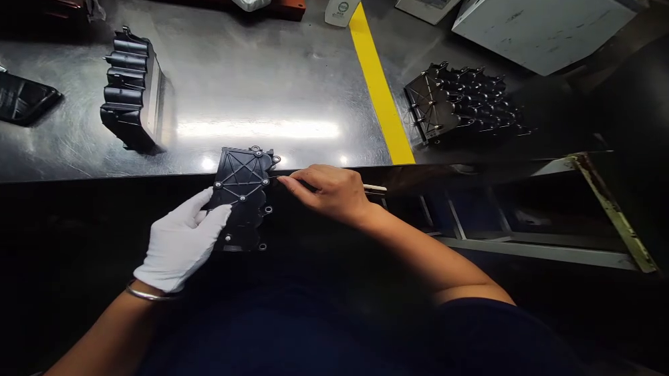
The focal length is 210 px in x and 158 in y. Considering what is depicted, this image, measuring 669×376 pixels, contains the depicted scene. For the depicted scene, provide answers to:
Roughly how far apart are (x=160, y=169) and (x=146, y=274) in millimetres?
169

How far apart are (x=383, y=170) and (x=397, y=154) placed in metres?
0.439

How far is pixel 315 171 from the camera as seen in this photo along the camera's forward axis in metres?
0.246

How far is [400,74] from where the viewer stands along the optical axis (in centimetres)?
47.8

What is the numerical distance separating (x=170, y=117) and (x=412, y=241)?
433 mm

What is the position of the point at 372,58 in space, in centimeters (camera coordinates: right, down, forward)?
(8.0, -37.1, 45.3)

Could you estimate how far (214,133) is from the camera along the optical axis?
0.932ft

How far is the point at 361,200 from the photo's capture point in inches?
10.58

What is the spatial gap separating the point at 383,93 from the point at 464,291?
0.441 metres

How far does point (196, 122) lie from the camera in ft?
0.910

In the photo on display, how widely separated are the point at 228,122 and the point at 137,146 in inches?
5.21

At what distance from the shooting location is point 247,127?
0.306 metres

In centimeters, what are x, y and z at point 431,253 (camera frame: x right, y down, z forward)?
(11.6, 10.8, 29.8)

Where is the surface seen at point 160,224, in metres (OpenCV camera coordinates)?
(-0.177, 0.051, 0.190)

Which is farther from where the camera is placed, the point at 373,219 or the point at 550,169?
the point at 550,169

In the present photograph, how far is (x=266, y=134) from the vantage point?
0.317m

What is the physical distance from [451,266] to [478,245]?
0.584 metres

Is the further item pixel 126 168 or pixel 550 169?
pixel 550 169

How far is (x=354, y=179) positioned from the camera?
10.38 inches

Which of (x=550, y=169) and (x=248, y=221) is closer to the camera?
(x=248, y=221)

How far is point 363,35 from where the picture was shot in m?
0.460
